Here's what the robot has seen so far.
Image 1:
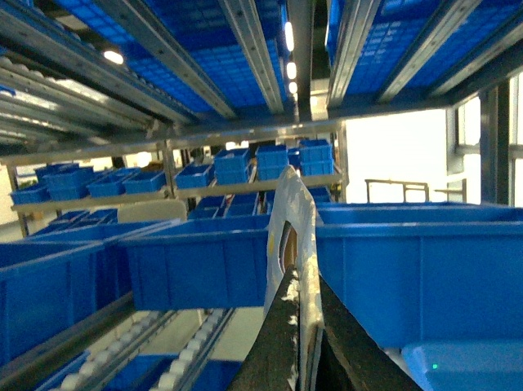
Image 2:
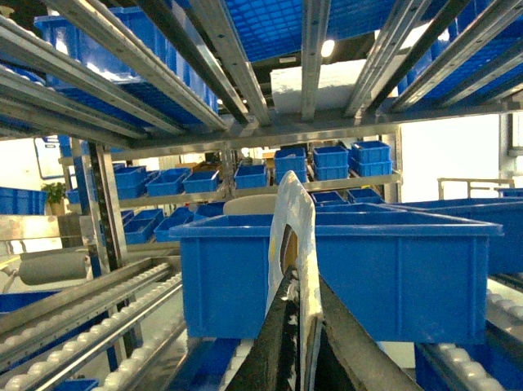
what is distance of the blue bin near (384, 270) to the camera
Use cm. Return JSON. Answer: {"value_cm": 47.7}
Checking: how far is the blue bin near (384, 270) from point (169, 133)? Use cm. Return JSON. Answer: {"value_cm": 96.2}
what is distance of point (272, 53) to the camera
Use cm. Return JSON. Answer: {"value_cm": 70.5}
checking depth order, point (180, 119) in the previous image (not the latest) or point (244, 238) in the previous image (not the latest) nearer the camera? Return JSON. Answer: {"value": "point (244, 238) in the previous image (not the latest)"}
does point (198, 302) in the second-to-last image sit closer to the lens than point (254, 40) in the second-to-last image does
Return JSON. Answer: {"value": false}
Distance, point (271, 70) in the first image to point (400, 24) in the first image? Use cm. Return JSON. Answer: {"value_cm": 25.7}
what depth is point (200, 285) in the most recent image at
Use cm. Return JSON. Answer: {"value_cm": 51.5}
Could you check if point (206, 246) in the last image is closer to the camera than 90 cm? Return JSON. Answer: {"value": true}
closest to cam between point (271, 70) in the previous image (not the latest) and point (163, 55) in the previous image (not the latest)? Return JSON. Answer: {"value": "point (163, 55) in the previous image (not the latest)"}
